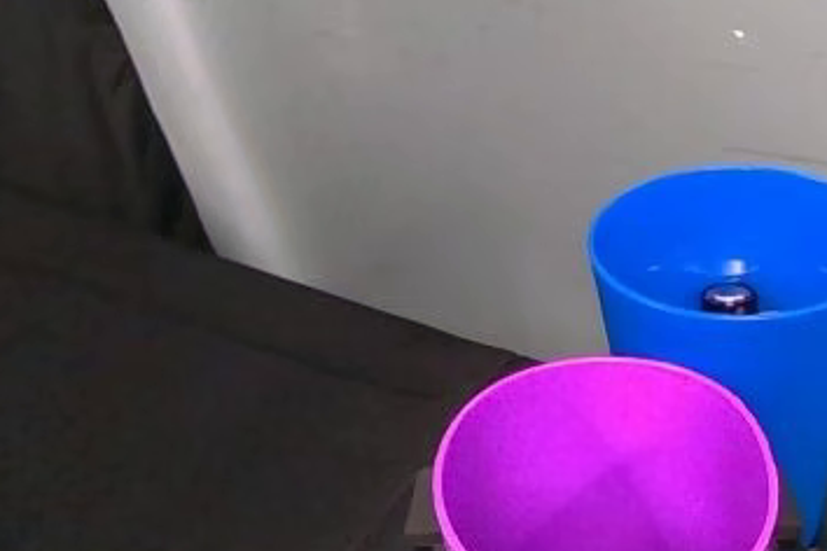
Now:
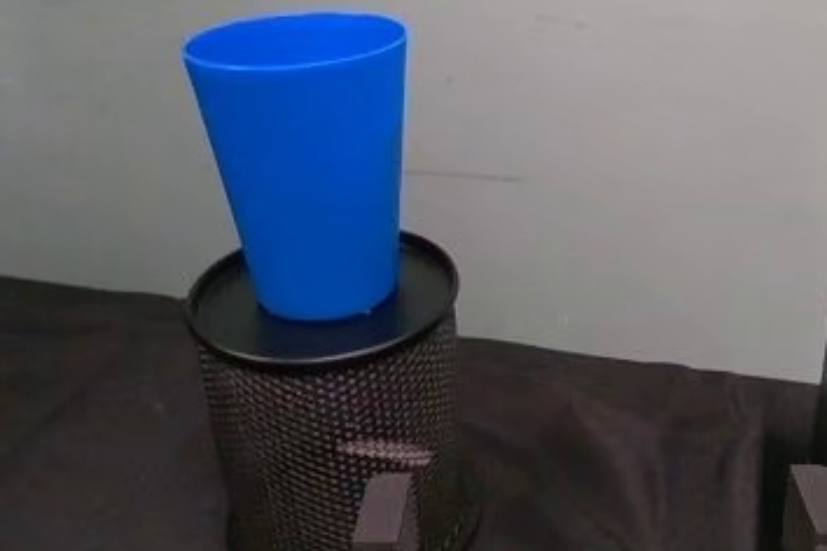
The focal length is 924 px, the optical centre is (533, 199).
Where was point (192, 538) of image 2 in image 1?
out of view
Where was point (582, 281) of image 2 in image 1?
out of view
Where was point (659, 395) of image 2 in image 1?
out of view
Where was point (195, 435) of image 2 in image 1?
out of view
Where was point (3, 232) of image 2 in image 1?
[351, 170]
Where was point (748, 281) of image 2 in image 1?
out of view
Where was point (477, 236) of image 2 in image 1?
out of view
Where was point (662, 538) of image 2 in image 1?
out of view
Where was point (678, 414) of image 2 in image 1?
out of view
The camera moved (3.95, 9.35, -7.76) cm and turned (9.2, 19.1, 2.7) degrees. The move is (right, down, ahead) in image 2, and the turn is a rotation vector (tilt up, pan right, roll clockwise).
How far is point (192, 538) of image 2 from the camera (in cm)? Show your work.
In image 1: out of view, so can't triangulate
Depth ~ 32.3 cm
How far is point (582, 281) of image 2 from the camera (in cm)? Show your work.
In image 1: out of view, so can't triangulate
Depth ~ 75.3 cm
